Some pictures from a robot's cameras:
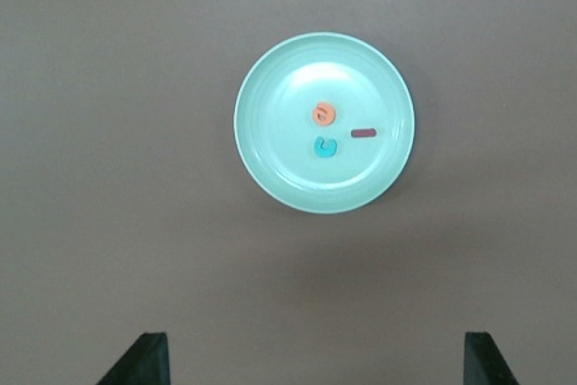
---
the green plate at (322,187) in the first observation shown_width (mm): 198
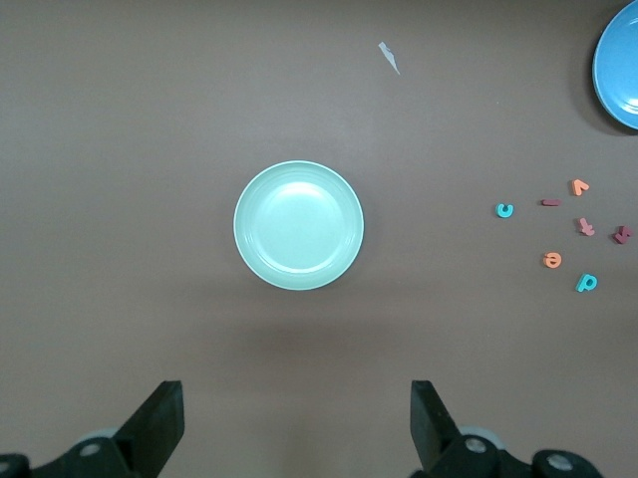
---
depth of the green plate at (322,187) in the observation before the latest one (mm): 573
